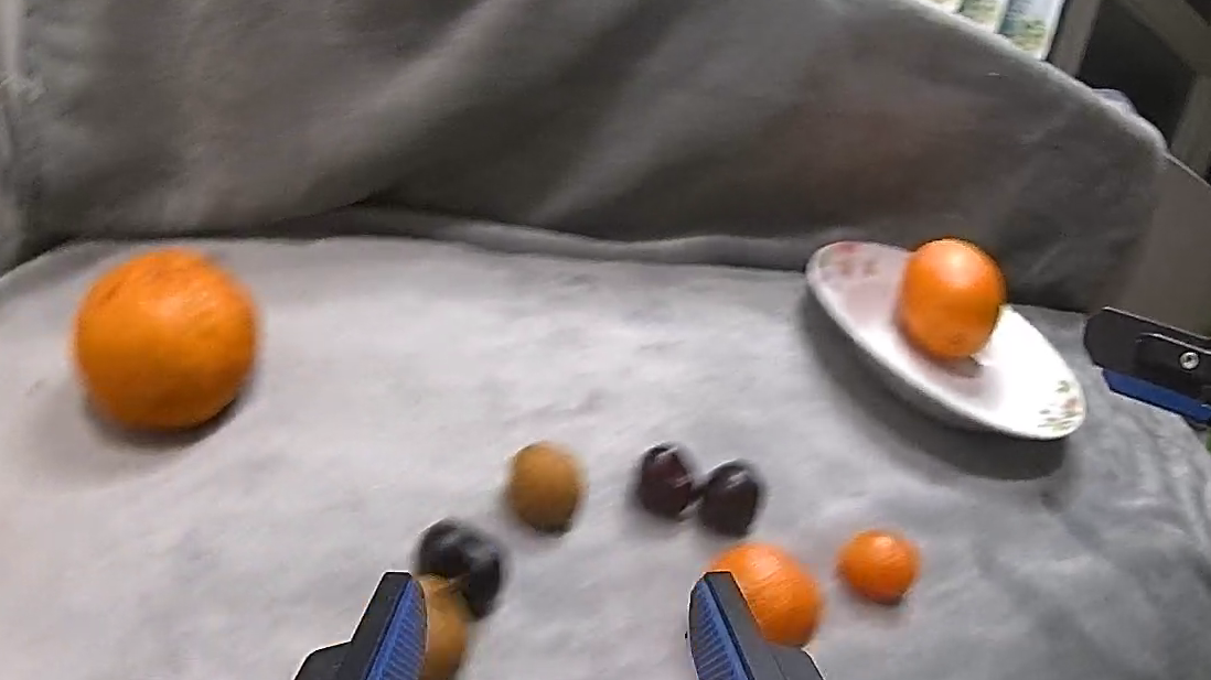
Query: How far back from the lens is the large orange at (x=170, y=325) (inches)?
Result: 7.8 inches
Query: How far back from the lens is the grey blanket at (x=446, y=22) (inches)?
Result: 10.8 inches
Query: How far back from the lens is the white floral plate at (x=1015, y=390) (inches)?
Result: 13.0 inches
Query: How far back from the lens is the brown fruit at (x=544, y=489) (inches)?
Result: 8.4 inches
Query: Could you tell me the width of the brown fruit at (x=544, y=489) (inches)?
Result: 0.9 inches
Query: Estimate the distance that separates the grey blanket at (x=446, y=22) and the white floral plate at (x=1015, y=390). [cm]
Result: 36.4 centimetres
